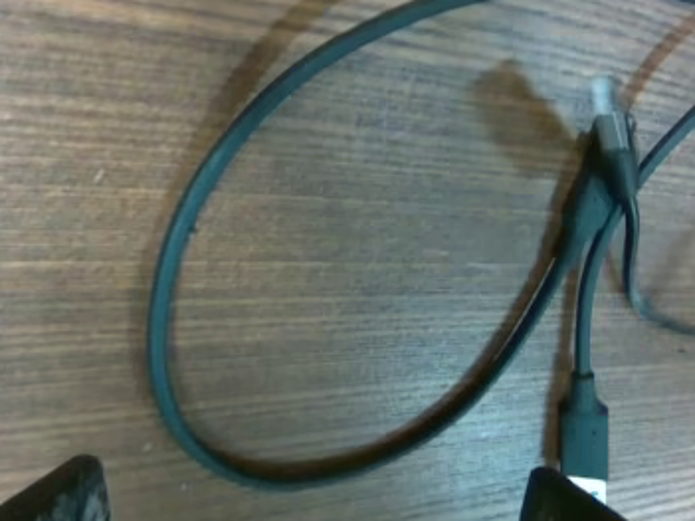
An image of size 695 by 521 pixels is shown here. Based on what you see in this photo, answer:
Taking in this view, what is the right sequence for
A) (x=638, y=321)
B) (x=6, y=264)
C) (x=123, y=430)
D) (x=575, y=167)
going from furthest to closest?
(x=638, y=321) → (x=575, y=167) → (x=123, y=430) → (x=6, y=264)

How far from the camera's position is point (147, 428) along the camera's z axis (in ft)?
0.47

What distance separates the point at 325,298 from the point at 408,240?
0.081 feet

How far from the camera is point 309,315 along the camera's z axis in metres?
0.15

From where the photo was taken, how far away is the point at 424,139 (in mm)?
150

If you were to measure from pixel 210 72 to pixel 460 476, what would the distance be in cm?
13.6

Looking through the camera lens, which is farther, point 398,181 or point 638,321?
point 638,321

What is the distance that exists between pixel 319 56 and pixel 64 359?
79 mm

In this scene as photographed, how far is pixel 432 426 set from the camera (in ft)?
0.59

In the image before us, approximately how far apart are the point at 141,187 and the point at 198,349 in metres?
0.04

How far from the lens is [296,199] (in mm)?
140

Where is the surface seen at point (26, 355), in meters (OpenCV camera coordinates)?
(-0.064, 0.019, 0.125)

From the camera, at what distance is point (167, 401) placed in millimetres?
139

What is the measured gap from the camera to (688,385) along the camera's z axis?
22.9 cm

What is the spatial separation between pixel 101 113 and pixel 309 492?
108 millimetres

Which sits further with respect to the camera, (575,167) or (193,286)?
(575,167)

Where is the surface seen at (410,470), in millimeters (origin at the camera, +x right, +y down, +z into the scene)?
(18, 60, 182)

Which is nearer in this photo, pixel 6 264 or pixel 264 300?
pixel 6 264

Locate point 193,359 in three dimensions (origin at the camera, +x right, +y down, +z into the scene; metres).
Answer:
(-0.034, 0.022, 0.141)

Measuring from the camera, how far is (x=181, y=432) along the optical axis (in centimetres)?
14.3

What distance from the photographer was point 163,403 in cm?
13.9

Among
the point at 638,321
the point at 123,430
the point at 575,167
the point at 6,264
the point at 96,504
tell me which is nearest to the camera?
the point at 96,504

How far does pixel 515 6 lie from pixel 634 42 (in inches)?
1.59
